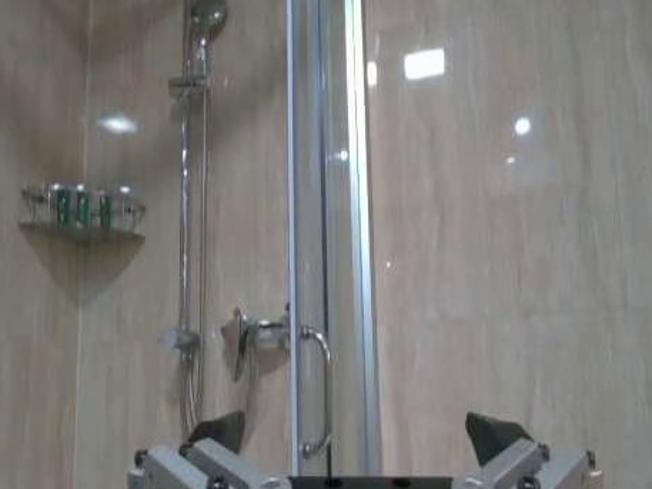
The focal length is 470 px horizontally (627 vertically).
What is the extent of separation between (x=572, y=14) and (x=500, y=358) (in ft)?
2.014

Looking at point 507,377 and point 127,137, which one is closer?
point 507,377

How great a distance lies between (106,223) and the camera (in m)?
1.186

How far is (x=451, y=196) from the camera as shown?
108.9 centimetres

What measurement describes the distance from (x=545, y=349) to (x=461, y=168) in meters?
0.360

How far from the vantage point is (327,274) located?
0.743m

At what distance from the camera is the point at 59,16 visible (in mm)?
1222

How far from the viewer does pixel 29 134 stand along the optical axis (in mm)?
1130

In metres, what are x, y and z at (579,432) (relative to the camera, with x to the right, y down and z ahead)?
(0.538, 0.299, 0.954)

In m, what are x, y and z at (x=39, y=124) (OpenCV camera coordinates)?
(-0.709, -0.221, 1.156)

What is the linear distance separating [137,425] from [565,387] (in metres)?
1.036

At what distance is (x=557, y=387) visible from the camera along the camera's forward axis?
3.199 feet

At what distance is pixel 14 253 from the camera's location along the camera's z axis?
1.085 meters

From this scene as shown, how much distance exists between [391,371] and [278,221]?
0.378 m

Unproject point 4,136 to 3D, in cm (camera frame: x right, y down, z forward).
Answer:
(-73.3, -18.5, 106.7)

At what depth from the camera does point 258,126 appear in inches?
47.06

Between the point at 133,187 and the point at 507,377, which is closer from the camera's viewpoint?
the point at 507,377

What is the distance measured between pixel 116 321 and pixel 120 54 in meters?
0.559

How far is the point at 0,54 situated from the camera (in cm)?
105.5

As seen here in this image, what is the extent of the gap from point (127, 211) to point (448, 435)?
35.89 inches
